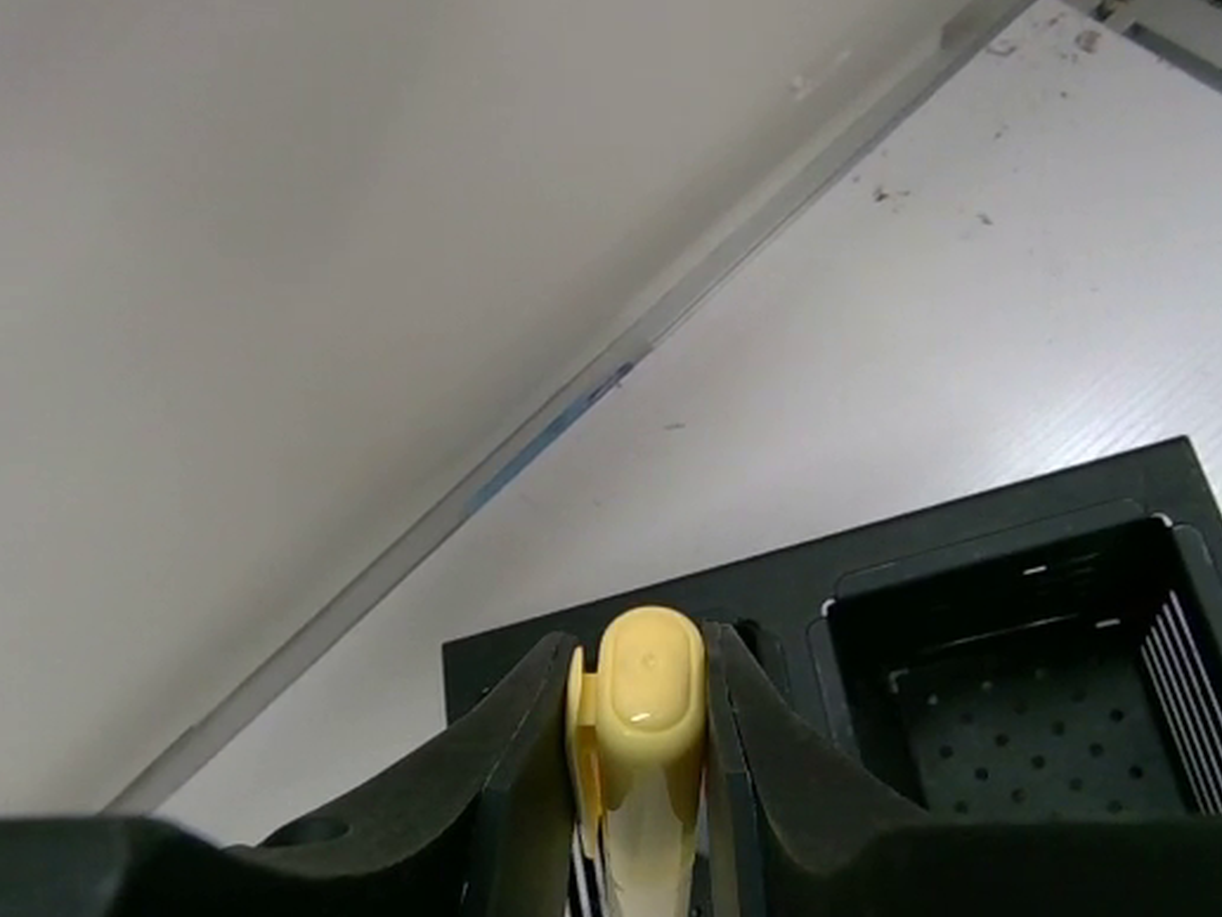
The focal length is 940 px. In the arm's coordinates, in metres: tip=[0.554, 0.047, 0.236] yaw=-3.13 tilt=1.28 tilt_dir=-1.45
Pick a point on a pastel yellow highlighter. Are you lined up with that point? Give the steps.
Pastel yellow highlighter: at (637, 717)
Where the gripper would land if it went straight down: (874, 784)
Error right in the image ~ 0.011 m, ignoring height (the point only appears left of the landing spot because of the viewpoint)
Error up in the image ~ -0.016 m, ignoring height (the point only appears above the landing spot because of the viewpoint)
Image right, in the arm's axes = (cos(yaw), sin(yaw)) = (cos(-3.13), sin(-3.13)) = (-1.000, -0.012)
Image up, in the arm's axes = (-sin(yaw), cos(yaw)) = (0.012, -1.000)
Move = error right * image right + error up * image up = 0.011 * (-1.000, -0.012) + (-0.016) * (0.012, -1.000) = (-0.011, 0.016) m
Goal = tip + move = (0.554, 0.047) + (-0.011, 0.016) = (0.543, 0.063) m
Length of the move = sqrt((-0.011)**2 + 0.016**2) = 0.019 m
Lined up (within 0.02 m)? 0.019 < 0.02, so yes
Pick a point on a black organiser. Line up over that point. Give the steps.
Black organiser: at (1041, 651)
Where the gripper would land if it went straight down: (874, 784)
Error right in the image ~ 0.060 m
Error up in the image ~ 0.035 m
Image right, in the arm's axes = (cos(yaw), sin(yaw)) = (cos(-3.13), sin(-3.13)) = (-1.000, -0.012)
Image up, in the arm's axes = (-sin(yaw), cos(yaw)) = (0.012, -1.000)
Move = error right * image right + error up * image up = 0.060 * (-1.000, -0.012) + 0.035 * (0.012, -1.000) = (-0.060, -0.036) m
Goal = tip + move = (0.554, 0.047) + (-0.060, -0.036) = (0.494, 0.011) m
Length of the move = sqrt((-0.060)**2 + (-0.036)**2) = 0.070 m
Lined up to begin with (within 0.02 m)? 0.070 >= 0.02, so no
